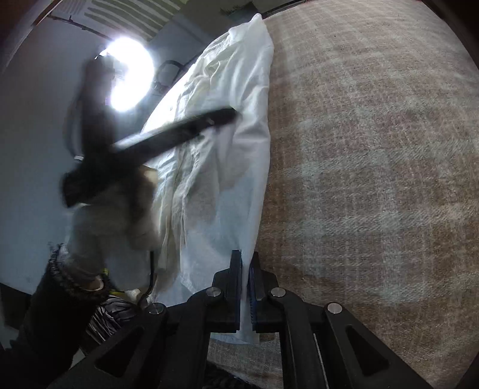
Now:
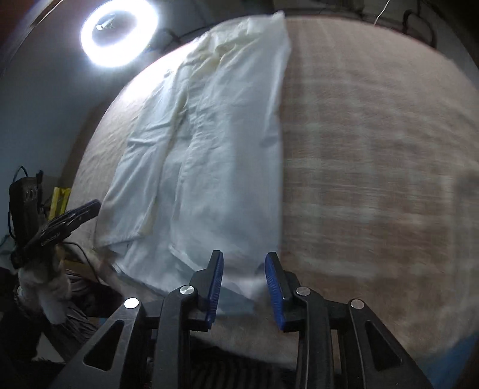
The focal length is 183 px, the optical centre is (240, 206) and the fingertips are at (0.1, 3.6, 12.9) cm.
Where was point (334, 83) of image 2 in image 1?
[321, 68]
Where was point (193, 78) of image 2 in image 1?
[188, 106]
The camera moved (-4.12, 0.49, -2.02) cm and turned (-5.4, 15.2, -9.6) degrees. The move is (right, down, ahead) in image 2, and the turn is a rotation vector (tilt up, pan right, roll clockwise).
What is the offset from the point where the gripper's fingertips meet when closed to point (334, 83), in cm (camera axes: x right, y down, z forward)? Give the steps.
Match in image 1: (321, 68)
Lens distortion: noticeable, but triangulation still works here
Corrected for the turn = (321, 68) rotated by (5.4, -15.2, 9.6) degrees = (294, 66)
Parallax in x = 294 - 334 = -40 px
Pixels from centre = 294 - 240 = 54 px
Depth = (focal length × move right - pixels from centre × move ahead) / parallax = (183 × (-4.12) - 54 × (-2.02)) / (-40) = (-753.96 - (-109.08)) / (-40) = -644.88 / (-40) = 16.1 cm
Right of the camera ≈ 11.2 cm
Down from the camera ≈ -14.6 cm
From the fingertips = (right, down, depth) - fingertips = (11.2, -14.6, 16.1) - (0.1, 3.6, 12.9) = (11.1, -18.2, 3.2) cm
Between the fingers? no
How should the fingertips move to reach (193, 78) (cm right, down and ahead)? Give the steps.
Match in image 1: (188, 106)
Lens distortion: too large to triangulate
Depth by eye ≈ 22.8 cm
Right of the camera ≈ -7.3 cm
Down from the camera ≈ -19.9 cm
From the fingertips = (right, down, depth) - fingertips = (-7.3, -19.9, 22.8) - (0.1, 3.6, 12.9) = (-7.4, -23.5, 9.9) cm
Between the fingers? no
